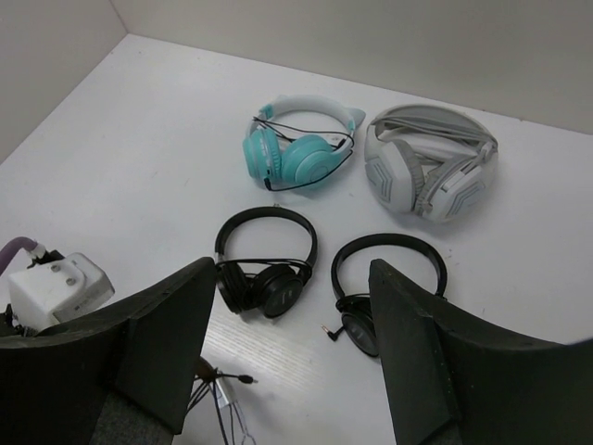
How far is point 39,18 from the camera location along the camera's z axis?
0.66m

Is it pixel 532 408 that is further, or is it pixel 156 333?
pixel 156 333

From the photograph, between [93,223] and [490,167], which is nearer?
[490,167]

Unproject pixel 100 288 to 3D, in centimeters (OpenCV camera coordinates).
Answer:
(-15.0, 5.1, 26.6)

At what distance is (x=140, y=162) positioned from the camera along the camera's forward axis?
648mm

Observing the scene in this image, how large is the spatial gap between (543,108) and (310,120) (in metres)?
0.39

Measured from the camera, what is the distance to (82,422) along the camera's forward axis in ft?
0.21

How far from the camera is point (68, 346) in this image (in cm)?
5.9

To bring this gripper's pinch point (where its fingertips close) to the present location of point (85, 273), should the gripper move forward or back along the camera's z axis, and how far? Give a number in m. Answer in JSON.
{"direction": "forward", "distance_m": 0.113}

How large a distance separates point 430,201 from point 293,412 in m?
0.31

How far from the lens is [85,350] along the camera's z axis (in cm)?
6.2

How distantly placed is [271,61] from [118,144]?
341 mm

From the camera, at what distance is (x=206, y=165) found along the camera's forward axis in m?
0.63

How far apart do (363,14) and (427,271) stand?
412 millimetres

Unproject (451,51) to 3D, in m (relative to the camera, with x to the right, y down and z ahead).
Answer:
(0.232, -0.265, 0.569)

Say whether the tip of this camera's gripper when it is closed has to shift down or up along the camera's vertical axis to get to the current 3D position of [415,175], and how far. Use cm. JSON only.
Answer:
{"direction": "up", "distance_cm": 7.7}

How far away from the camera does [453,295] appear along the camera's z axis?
48.6cm

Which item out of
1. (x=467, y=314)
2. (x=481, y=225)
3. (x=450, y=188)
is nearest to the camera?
(x=467, y=314)

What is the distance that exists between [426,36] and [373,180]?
0.829 ft

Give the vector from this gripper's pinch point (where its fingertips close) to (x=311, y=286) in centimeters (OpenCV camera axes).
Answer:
(1.6, 7.5, 36.0)

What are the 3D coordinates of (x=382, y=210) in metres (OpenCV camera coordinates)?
(0.119, -0.014, 0.558)

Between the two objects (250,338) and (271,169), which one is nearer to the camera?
(250,338)

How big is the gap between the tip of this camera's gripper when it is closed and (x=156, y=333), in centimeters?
6.7

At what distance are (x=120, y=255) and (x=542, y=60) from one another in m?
0.69

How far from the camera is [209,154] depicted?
2.108ft

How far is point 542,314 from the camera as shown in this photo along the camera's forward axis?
463mm

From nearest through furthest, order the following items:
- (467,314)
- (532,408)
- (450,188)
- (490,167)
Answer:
1. (532,408)
2. (467,314)
3. (450,188)
4. (490,167)
